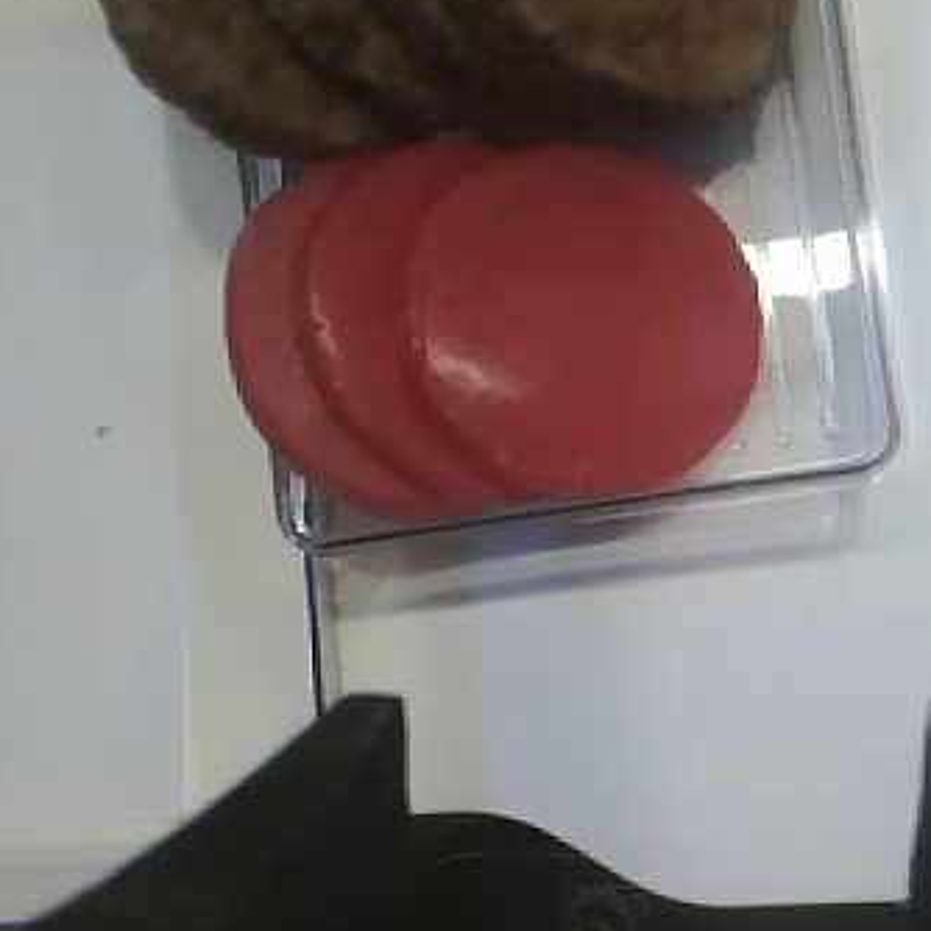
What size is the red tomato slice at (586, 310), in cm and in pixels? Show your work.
True span: about 7.8 cm
Endpoints: (576, 144), (599, 495)
Span in the image = sqrt((599 - 576)^2 + (495 - 144)^2) = 352 px
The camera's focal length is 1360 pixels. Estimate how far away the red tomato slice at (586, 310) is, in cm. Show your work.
Distance = focal length * true span / span in the image = 1360 * 7.8 / 352 = 30.1 cm
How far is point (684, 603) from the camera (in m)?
0.321
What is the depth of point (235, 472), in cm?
34.6
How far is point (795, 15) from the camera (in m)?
0.303
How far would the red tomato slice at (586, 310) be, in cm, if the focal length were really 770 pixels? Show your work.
Distance = focal length * true span / span in the image = 770 * 7.8 / 352 = 17.1 cm
